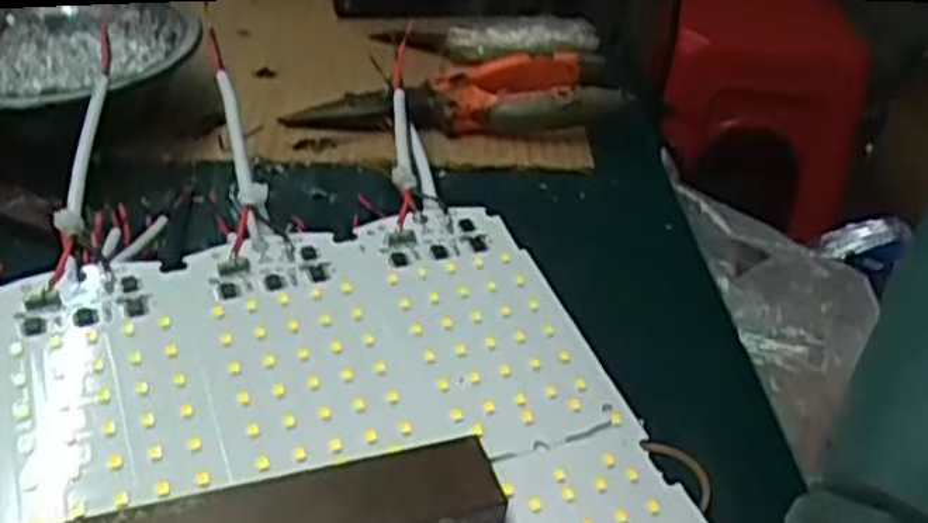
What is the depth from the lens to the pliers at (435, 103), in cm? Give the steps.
Edge pixels: (279, 118), (632, 99)
True span across the view ≈ 15.9 cm
Span in pixels = √((632 − 279)² + (118 − 99)²) = 354 px
Focal length ≈ 960 px
Depth = focal length × true span ÷ span in pixels = 960 × 15.9 ÷ 354 = 43.1 cm
